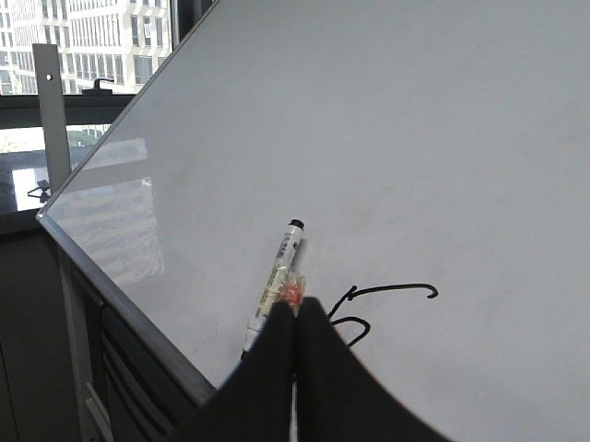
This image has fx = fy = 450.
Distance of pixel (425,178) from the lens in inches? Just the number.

15.5

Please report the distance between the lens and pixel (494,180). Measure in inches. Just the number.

13.9

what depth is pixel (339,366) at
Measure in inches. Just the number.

3.2

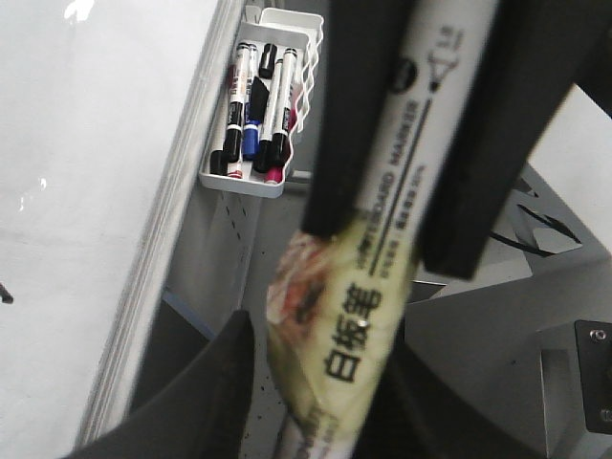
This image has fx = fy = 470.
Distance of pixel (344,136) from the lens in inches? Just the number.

3.1

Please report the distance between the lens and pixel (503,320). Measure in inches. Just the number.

22.1

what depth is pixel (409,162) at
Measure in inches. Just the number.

3.1

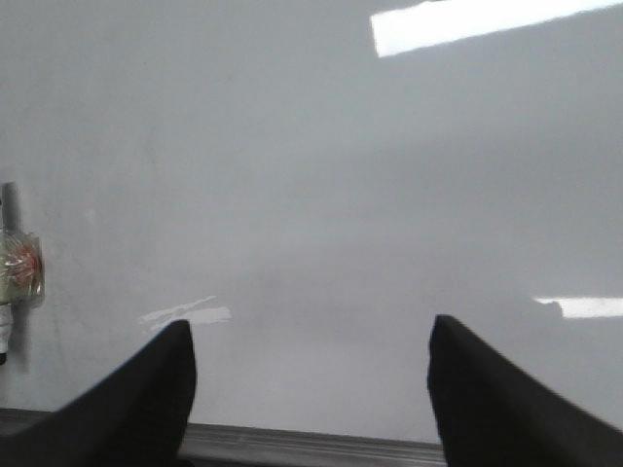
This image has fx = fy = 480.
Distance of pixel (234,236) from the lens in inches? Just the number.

11.8

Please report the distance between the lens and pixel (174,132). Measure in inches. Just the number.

12.4

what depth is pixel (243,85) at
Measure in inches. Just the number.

11.8

